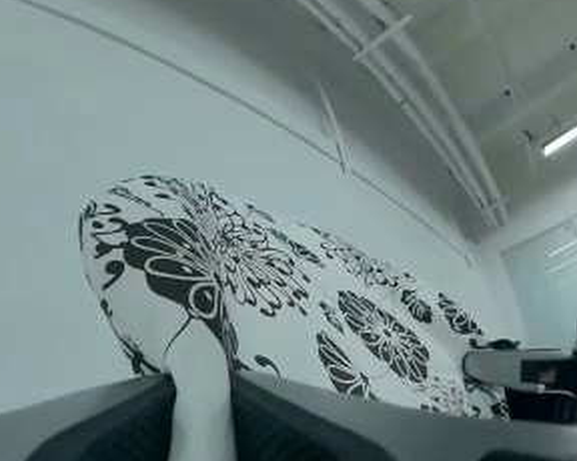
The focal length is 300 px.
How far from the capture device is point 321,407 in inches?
3.10

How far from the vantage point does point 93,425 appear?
5.6cm

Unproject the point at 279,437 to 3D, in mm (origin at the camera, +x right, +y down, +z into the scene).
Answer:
(0, 55, 73)

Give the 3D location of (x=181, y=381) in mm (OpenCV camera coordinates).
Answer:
(-33, 51, 91)

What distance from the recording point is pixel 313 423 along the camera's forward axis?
0.072 m

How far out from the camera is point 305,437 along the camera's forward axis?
0.066 meters

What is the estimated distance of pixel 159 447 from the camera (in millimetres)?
76

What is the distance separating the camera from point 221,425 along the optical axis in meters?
0.088

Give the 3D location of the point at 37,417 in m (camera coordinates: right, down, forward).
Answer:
(-0.061, 0.051, 0.053)

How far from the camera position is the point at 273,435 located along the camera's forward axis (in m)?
0.075

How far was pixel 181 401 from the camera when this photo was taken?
0.087m

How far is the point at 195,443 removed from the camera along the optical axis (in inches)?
3.21

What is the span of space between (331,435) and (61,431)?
6.5 centimetres

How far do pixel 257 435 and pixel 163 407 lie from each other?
3.0 centimetres
